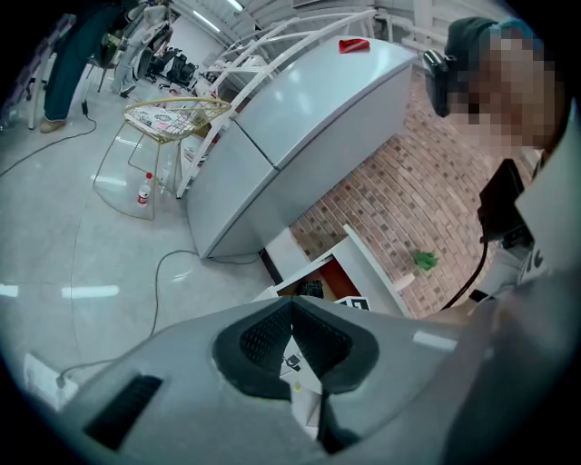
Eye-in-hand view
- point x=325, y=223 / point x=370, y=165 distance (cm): 53.2
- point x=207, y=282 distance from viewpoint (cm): 67.7
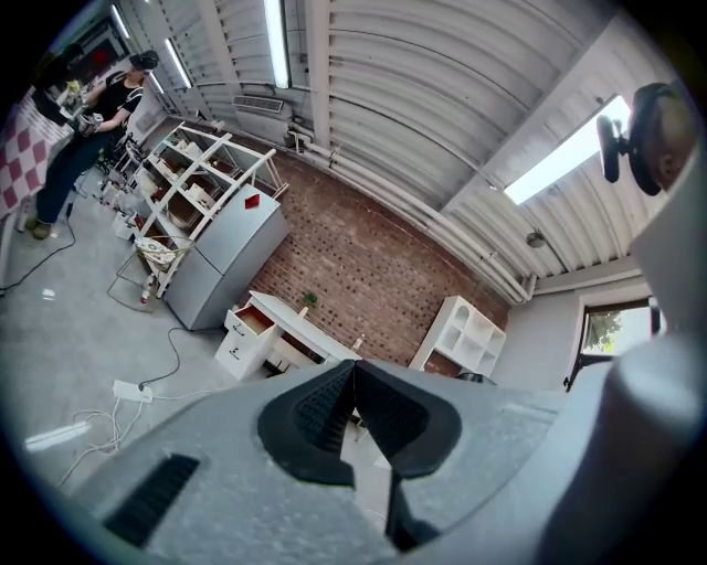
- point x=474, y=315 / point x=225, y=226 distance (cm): 286.1
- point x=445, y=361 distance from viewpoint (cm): 184.7
